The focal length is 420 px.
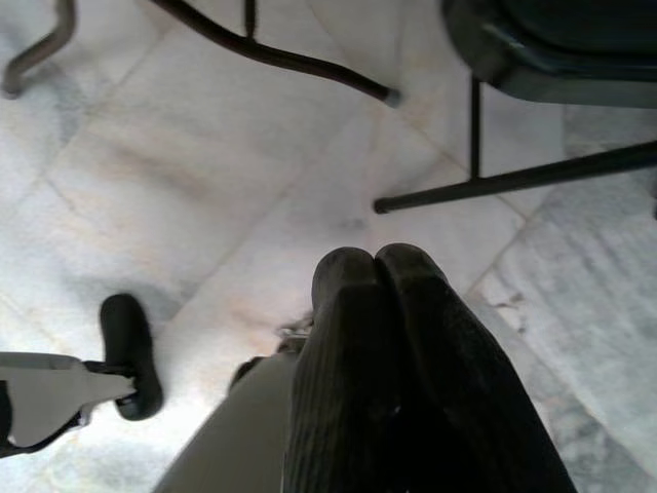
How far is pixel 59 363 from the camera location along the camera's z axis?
1.549ft

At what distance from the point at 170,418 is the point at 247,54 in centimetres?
54.3

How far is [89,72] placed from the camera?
2.174 feet

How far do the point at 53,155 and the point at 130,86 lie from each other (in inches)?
6.53

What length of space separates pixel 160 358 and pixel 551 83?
0.628m

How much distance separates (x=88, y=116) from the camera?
66.0 cm

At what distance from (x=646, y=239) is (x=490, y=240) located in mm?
244

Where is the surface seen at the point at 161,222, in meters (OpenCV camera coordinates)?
(-0.264, -0.030, 0.650)

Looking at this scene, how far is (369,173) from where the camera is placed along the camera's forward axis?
648 mm

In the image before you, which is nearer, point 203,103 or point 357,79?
point 357,79

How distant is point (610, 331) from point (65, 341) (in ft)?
2.810

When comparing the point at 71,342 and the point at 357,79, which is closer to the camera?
the point at 357,79

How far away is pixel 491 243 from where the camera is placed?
25.57 inches

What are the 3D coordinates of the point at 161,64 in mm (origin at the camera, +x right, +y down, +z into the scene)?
(-268, -283, 658)

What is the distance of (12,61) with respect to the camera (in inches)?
22.18

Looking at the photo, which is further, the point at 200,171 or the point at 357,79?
the point at 200,171

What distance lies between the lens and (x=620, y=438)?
63.9 centimetres

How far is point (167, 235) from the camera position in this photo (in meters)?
0.649

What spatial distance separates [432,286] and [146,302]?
25.88 inches

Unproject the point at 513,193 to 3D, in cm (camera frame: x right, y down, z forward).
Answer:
(29.1, -7.5, 65.1)

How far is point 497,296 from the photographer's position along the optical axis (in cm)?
64.8
